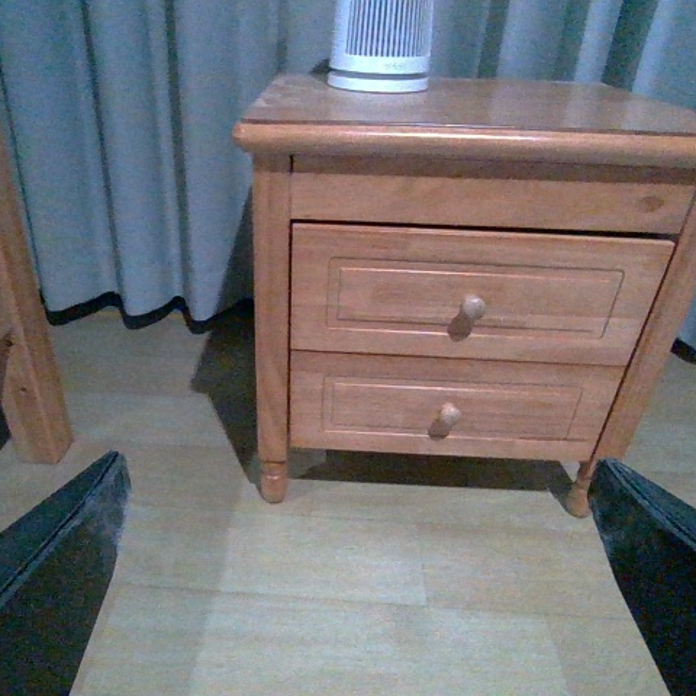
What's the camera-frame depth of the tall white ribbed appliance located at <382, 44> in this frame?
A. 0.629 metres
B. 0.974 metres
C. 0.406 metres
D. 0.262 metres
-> A
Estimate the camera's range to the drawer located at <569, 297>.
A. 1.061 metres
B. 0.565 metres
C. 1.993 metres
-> B
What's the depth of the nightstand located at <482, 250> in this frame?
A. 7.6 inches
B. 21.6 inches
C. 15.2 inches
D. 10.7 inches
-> B
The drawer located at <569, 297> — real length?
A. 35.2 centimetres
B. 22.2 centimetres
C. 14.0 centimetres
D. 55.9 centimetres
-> A
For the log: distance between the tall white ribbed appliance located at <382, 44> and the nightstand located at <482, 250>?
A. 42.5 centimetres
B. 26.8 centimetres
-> B
